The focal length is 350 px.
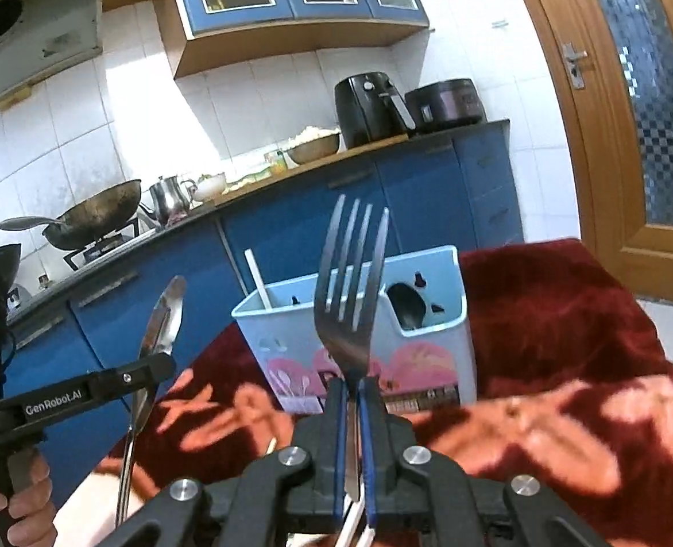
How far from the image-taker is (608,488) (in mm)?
127

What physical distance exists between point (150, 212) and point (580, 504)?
123.2 centimetres

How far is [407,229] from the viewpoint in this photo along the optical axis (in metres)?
1.047

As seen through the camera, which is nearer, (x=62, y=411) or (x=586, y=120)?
(x=62, y=411)

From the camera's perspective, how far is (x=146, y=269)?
26.10 inches

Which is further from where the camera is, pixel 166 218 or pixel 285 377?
pixel 166 218

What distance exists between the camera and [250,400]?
37.7 cm

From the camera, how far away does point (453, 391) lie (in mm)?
251

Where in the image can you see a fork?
[350, 295]

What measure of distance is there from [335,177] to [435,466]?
86.6cm

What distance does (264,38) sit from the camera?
1.026m

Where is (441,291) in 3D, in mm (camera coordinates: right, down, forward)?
(87, 14, 282)

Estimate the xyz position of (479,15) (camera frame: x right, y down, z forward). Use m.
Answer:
(0.582, -1.104, 1.105)

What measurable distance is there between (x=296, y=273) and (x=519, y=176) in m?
1.112

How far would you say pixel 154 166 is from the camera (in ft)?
3.521

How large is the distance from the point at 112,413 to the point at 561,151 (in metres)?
1.691

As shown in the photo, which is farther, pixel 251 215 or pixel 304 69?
pixel 304 69

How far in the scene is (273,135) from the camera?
51.05 inches
